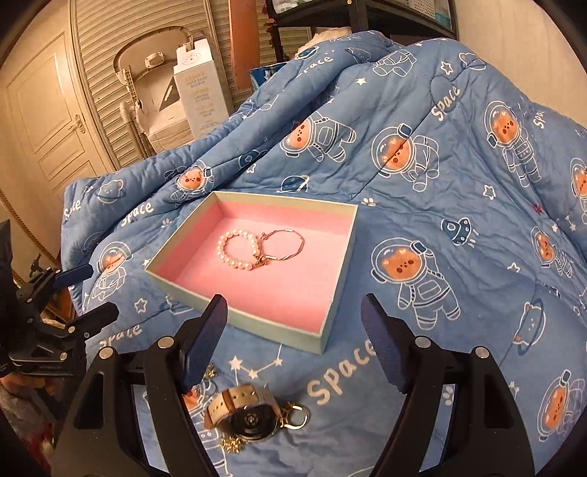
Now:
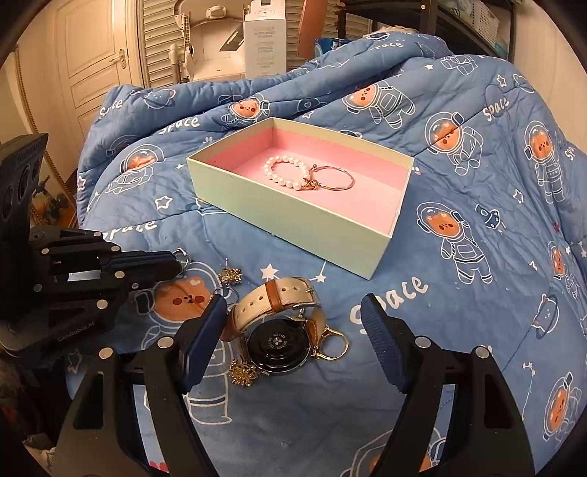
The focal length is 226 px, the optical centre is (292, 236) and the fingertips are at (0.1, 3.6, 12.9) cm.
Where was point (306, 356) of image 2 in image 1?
[275, 428]
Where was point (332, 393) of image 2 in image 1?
[299, 453]
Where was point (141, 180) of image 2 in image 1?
[118, 283]
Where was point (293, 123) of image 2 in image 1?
[234, 195]
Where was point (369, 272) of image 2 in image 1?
[320, 348]
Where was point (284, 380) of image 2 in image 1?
[262, 447]
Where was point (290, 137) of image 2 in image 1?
[235, 207]
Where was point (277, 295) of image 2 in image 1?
[231, 402]
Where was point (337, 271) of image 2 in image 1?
[292, 352]
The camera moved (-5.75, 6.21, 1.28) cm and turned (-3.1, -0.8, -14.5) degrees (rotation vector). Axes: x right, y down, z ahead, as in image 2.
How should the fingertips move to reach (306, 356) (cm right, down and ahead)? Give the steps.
Same point in image 1: (275, 428)
Lens distortion: too large to triangulate
Estimated depth ~ 12.5 cm
Right of the camera ~ 0.8 cm
Down from the camera ~ 7.4 cm
From the fingertips = (right, down, depth) - fingertips = (0.8, 7.4, 12.5) - (0.1, 3.6, 12.9) = (0.7, 3.8, -0.4) cm
Between the fingers? no
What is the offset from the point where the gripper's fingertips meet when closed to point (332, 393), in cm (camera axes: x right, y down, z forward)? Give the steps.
Same point in image 1: (299, 453)
Lens distortion: too large to triangulate
Estimated depth ~ 11.0 cm
Right of the camera ~ 2.4 cm
Down from the camera ~ 9.4 cm
From the fingertips = (right, down, depth) - fingertips = (2.4, 9.4, 11.0) - (0.1, 3.6, 12.9) = (2.3, 5.8, -1.9) cm
Between the fingers? no
